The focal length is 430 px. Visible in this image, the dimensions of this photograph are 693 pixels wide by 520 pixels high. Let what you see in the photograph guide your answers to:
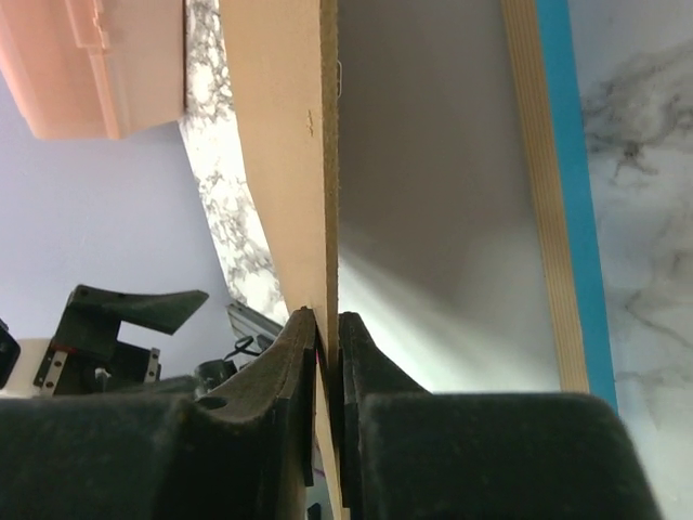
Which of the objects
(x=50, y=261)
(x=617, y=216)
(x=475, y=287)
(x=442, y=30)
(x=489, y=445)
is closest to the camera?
(x=489, y=445)

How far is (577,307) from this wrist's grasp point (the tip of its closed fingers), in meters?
0.127

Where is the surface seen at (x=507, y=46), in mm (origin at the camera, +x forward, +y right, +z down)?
(193, 72, -99)

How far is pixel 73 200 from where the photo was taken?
28.97 inches

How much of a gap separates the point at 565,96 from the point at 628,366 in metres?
0.124

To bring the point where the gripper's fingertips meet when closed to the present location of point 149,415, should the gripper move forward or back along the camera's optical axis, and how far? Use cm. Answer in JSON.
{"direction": "back", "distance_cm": 10.9}

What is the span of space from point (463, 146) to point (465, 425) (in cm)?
21.9

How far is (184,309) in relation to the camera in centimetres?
41.3

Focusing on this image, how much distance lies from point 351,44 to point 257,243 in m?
0.357

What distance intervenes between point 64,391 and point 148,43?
1.422ft

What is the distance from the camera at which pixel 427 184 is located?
0.266 meters

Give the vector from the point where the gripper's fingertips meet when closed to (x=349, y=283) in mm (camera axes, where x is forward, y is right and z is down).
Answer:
(248, 6, 0)

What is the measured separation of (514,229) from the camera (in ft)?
0.725

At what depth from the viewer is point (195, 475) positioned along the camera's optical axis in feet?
0.146

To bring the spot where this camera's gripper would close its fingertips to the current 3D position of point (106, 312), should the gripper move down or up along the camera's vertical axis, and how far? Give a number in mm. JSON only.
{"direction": "down", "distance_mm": 28}

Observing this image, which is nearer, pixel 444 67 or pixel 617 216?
pixel 617 216

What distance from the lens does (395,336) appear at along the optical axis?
356 millimetres

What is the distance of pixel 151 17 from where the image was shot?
0.515 meters

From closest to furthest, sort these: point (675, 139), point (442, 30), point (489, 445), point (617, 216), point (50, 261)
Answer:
1. point (489, 445)
2. point (675, 139)
3. point (617, 216)
4. point (442, 30)
5. point (50, 261)

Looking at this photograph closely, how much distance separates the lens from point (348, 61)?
0.964 ft

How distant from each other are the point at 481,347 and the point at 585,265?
0.097 metres

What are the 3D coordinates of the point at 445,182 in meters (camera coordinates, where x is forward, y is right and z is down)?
(0.252, 0.057, -0.047)

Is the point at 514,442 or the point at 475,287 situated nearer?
the point at 514,442

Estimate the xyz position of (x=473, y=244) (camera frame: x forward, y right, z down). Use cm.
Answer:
(24.9, 7.3, -1.1)

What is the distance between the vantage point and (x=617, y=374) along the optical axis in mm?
198

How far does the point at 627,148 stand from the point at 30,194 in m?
0.843

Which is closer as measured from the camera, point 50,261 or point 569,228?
point 569,228
